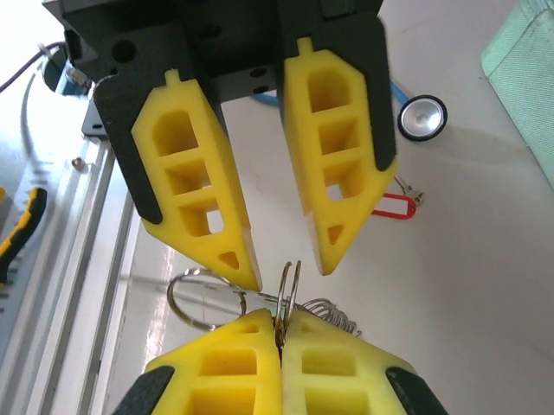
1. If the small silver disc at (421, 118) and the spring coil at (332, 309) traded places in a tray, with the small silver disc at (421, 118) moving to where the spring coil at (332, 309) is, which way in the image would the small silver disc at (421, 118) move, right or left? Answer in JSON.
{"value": "left"}
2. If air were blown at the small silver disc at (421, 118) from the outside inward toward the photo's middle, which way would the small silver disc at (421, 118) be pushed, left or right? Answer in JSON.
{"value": "left"}
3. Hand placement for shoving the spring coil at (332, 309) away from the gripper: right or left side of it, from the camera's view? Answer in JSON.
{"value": "left"}
